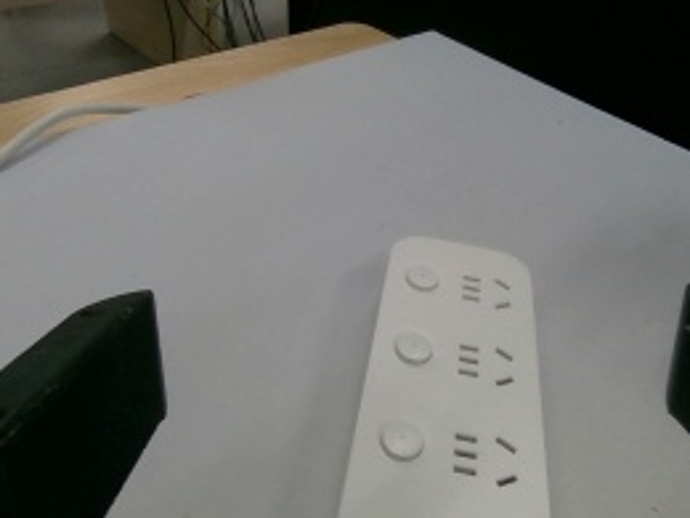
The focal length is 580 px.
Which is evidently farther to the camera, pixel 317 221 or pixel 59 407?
pixel 317 221

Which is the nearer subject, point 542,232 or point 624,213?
point 542,232

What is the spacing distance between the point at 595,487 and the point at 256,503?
0.432 ft

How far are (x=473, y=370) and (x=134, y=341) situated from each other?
15.9 centimetres

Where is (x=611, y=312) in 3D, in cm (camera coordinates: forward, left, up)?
(29.7, -13.9, -2.8)

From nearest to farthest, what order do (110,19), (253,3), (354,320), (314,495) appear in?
(314,495)
(354,320)
(253,3)
(110,19)

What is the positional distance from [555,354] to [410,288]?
0.08 m

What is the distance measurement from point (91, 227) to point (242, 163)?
0.330 feet

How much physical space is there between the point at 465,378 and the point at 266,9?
1.70 m

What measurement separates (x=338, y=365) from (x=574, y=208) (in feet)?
0.67

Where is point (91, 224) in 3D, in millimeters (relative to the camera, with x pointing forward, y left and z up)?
(307, 134, 18)

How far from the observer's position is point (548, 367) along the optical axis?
10.43 inches

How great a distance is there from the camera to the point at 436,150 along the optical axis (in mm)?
403

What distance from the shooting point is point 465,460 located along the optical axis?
7.54 inches

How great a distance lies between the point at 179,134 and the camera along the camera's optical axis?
15.06 inches

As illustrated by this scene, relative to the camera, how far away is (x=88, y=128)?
375 mm

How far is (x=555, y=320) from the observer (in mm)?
288

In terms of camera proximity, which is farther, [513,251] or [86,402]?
[513,251]

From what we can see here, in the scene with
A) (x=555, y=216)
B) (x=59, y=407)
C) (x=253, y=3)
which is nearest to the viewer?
(x=59, y=407)

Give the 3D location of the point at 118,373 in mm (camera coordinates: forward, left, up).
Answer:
(83, 33, -16)

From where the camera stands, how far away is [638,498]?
21.9 centimetres

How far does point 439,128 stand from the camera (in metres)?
0.43

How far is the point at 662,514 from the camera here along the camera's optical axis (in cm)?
21.5
